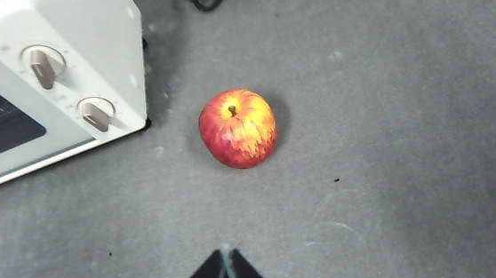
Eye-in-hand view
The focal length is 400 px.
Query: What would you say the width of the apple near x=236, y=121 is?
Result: 7.0 cm
